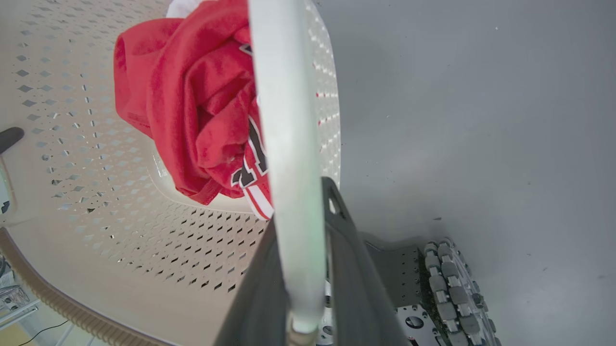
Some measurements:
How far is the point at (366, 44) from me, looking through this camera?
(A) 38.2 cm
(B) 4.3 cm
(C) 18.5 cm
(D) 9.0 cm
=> (A) 38.2 cm
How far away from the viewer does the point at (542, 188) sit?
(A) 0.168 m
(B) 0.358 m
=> (B) 0.358 m
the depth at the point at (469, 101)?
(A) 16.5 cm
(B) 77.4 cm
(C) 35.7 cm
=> (C) 35.7 cm
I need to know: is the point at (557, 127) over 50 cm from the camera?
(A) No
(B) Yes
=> (A) No
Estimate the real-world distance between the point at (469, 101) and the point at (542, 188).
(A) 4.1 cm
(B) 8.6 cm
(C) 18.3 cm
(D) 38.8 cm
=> (C) 18.3 cm
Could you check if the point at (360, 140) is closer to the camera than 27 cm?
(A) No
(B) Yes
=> (A) No
